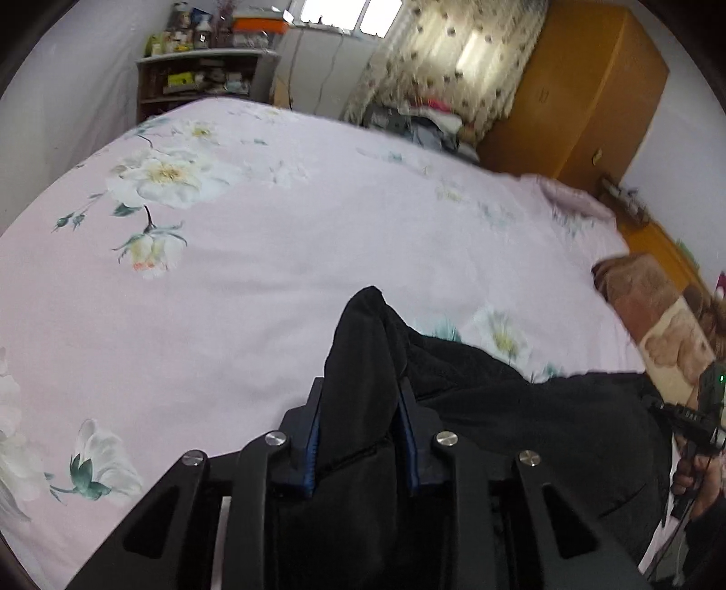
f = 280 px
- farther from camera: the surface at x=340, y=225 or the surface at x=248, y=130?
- the surface at x=248, y=130
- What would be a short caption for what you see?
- Gripper holding black fabric over a bed
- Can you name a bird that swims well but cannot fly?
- A penguin
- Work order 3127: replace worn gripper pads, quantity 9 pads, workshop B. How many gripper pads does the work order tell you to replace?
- 9 pads
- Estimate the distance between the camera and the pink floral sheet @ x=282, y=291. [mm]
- 267 mm
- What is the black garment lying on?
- A floral sheet
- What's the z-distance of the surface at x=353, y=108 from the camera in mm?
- 1327 mm
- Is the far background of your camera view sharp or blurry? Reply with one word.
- Blurry
